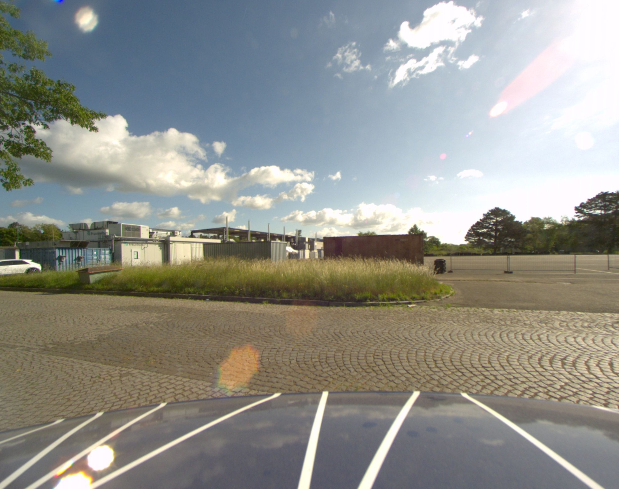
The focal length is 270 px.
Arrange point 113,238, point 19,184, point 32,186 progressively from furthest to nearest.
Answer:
point 113,238 > point 32,186 > point 19,184

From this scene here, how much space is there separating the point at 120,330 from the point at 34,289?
14.0m

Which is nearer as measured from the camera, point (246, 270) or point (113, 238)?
point (246, 270)

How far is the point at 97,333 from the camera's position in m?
6.27

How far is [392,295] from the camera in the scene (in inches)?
358

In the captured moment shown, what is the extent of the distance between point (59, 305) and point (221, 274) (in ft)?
18.7

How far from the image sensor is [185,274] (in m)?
13.1

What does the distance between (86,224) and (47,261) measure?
31.8 feet

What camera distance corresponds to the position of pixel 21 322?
7663mm

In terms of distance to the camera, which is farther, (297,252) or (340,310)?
(297,252)

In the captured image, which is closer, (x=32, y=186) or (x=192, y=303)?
(x=192, y=303)

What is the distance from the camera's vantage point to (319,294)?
30.3 ft

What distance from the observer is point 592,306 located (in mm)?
7466

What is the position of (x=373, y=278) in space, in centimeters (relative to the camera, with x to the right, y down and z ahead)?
(247, 130, 1003)

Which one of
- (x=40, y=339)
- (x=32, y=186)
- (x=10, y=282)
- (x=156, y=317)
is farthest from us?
(x=10, y=282)

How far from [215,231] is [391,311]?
58.4m

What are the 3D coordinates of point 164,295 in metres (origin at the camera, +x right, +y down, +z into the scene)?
(-6.16, 2.19, 11.89)

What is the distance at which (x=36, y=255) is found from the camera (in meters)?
28.8

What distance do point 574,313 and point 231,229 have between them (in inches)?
2221

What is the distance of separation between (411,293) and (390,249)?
6728 mm

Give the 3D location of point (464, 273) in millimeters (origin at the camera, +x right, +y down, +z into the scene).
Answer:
(11109, 2058, 18489)

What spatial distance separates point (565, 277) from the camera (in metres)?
14.7

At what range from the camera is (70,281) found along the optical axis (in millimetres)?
15853
